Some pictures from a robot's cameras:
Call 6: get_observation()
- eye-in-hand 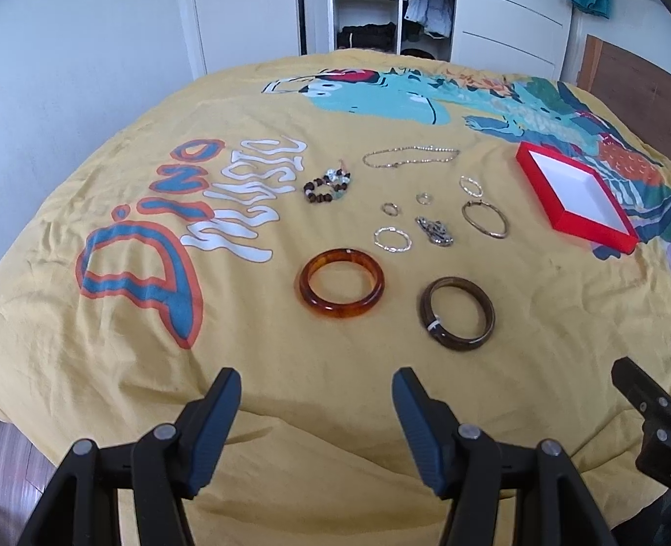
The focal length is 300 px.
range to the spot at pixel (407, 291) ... 10.8 in
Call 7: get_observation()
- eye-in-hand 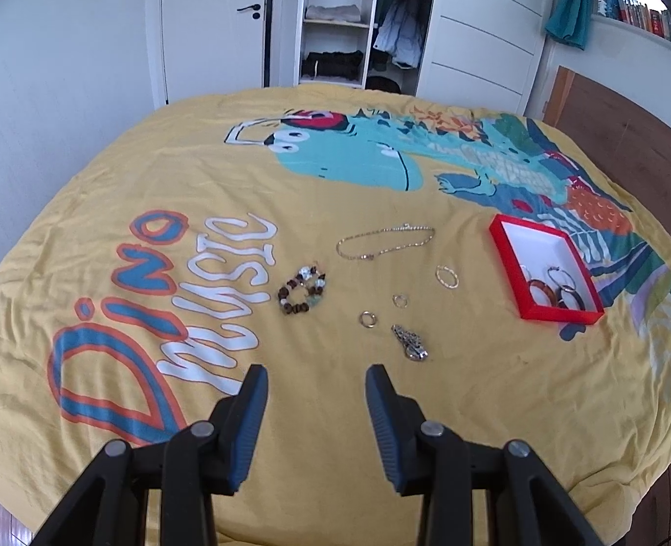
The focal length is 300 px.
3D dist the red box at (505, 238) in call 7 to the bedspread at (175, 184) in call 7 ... 24.1 in
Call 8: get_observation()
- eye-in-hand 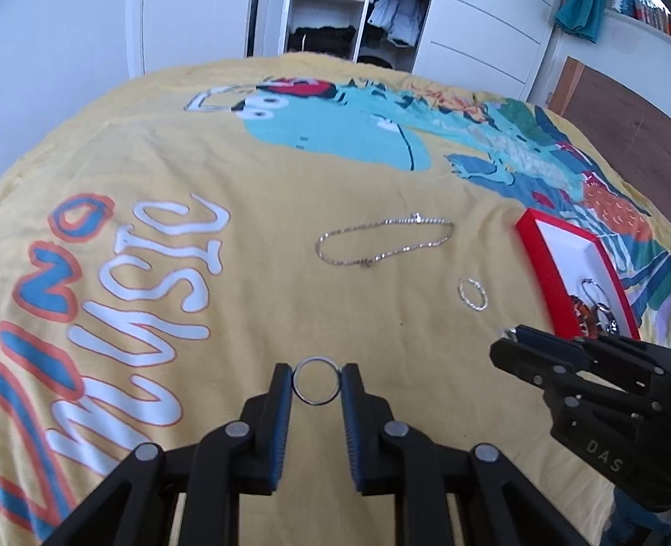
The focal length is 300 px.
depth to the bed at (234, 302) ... 9.1 in
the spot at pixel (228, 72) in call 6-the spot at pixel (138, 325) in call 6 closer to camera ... the spot at pixel (138, 325) in call 6
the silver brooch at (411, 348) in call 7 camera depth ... 13.2 in
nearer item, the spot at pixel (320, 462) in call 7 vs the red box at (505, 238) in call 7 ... the spot at pixel (320, 462) in call 7
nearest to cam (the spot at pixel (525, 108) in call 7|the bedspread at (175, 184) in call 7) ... the bedspread at (175, 184) in call 7
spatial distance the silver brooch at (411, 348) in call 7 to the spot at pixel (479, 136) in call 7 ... 37.2 in
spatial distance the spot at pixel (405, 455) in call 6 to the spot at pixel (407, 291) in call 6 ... 5.7 in
